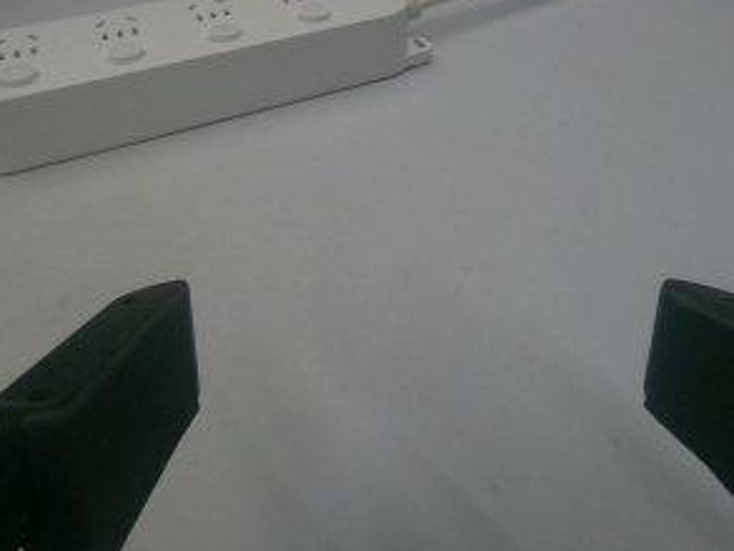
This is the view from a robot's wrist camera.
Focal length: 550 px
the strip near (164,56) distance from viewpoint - 22 cm.
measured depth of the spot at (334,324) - 17 cm.
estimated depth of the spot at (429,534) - 13 cm.
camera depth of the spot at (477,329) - 17 cm.
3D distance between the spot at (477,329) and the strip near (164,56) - 17 cm.
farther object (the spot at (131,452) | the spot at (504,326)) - The spot at (504,326).
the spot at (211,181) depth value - 22 cm.
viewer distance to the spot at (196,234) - 20 cm.
